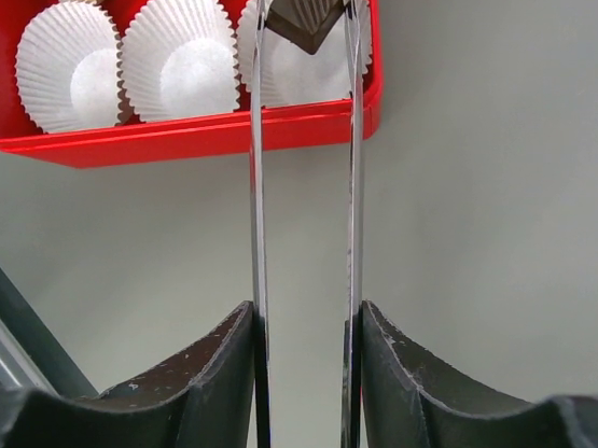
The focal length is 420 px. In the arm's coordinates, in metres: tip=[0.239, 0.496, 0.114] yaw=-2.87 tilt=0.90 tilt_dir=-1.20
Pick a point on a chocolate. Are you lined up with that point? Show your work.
Chocolate: pixel (303, 16)
Spot straight below the gripper: (330, 290)
Offset right in the picture ≈ -0.006 m
Offset up in the picture ≈ 0.116 m
Picture right, in the arm's axes = (cos(yaw), sin(yaw)) = (cos(-2.87), sin(-2.87)) = (-0.963, -0.268)
Picture up, in the arm's axes = (-sin(yaw), cos(yaw)) = (0.268, -0.963)
Move = offset right × picture right + offset up × picture up = -0.006 × (-0.963, -0.268) + 0.116 × (0.268, -0.963) = (0.037, -0.110) m
New position = tip + move = (0.239, 0.496) + (0.037, -0.110) = (0.276, 0.386) m
Length of the move = √(0.037² + (-0.110)²) = 0.116 m
Lined up (within 0.02 m)? 0.116 ≥ 0.02, so no
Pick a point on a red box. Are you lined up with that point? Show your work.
Red box: pixel (3, 12)
Spot straight below the gripper: (330, 290)
Offset right in the picture ≈ -0.174 m
Offset up in the picture ≈ 0.148 m
Picture right, in the arm's axes = (cos(yaw), sin(yaw)) = (cos(-2.87), sin(-2.87)) = (-0.963, -0.268)
Picture up, in the arm's axes = (-sin(yaw), cos(yaw)) = (0.268, -0.963)
Move = offset right × picture right + offset up × picture up = -0.174 × (-0.963, -0.268) + 0.148 × (0.268, -0.963) = (0.207, -0.096) m
New position = tip + move = (0.239, 0.496) + (0.207, -0.096) = (0.446, 0.400) m
Length of the move = √(0.207² + (-0.096)²) = 0.228 m
Lined up (within 0.02 m)? 0.228 ≥ 0.02, so no
